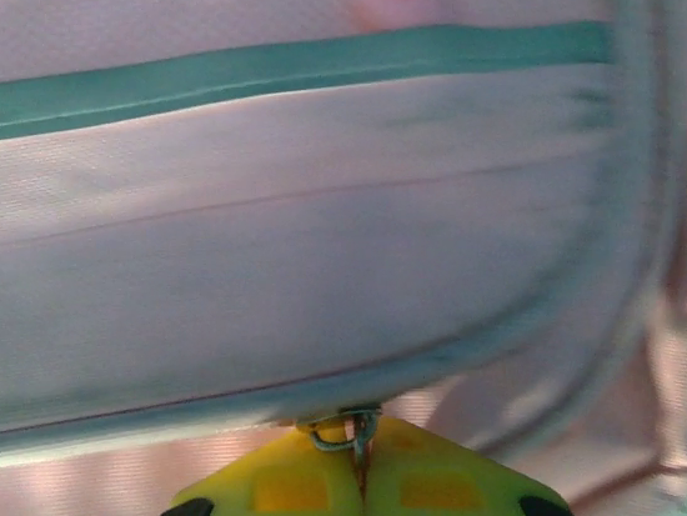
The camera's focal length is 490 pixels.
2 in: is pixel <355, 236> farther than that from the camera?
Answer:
Yep
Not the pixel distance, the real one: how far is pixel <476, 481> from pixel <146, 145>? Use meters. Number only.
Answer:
0.081
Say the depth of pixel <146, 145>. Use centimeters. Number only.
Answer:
9.3
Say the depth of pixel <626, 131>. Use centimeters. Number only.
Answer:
10.0
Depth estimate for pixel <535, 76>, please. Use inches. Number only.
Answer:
3.8
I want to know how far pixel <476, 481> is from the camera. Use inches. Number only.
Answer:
2.6
